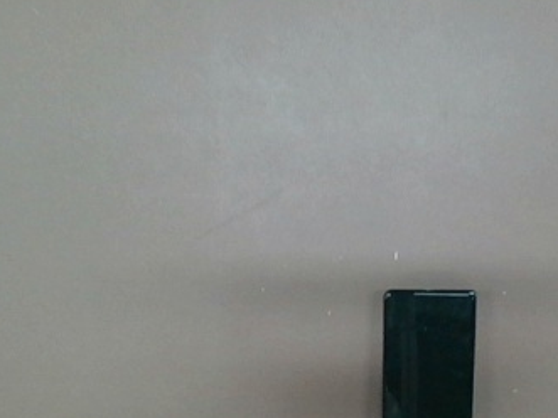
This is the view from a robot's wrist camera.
Question: What is the direct line distance between pixel (402,262) and pixel (326,64) in cm? Digits only.
Answer: 16.0

Question: Please determine how far apart pixel (272,278) and pixel (289,223) are. Answer in cm. Digits only.
Answer: 4.6

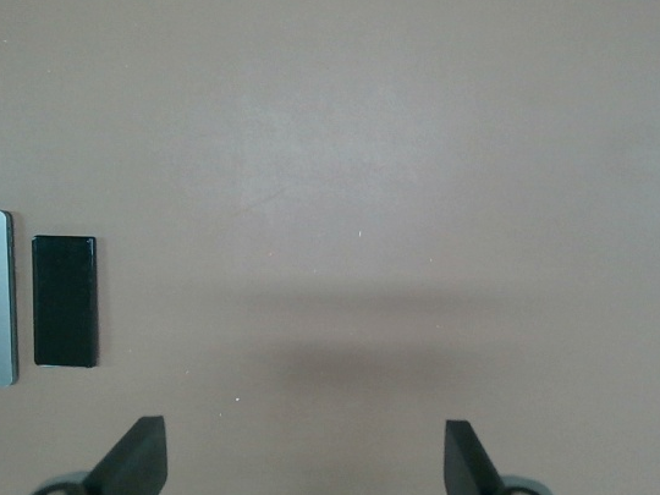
Question: What is the direct line distance between pixel (600,432) and pixel (62,374) in cm? Digits only.
Answer: 66.3

Question: Please determine how far apart pixel (158,116) and pixel (67,391) are. Answer in cm. Digits only.
Answer: 35.1

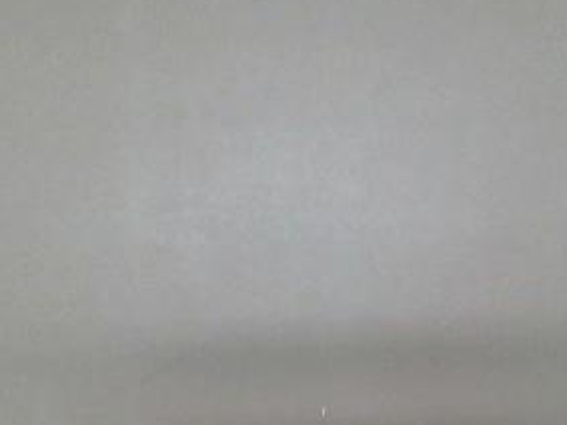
Question: What is the direct line distance between pixel (341,125) and pixel (197,175) in cm? Digits only.
Answer: 11.0

Question: Please determine how far apart pixel (543,319) and pixel (537,423) are. Answer in cm. Digits only.
Answer: 7.7

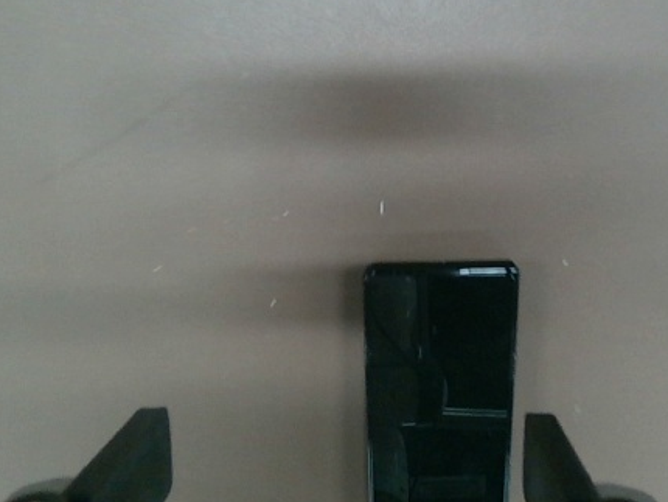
Question: What is the direct line distance between pixel (640,47) and pixel (491,69) in cm? Digits only.
Answer: 6.4

Question: Please determine how far apart pixel (664,420) and pixel (530,434) are. Answer in cm. Digits only.
Answer: 20.3

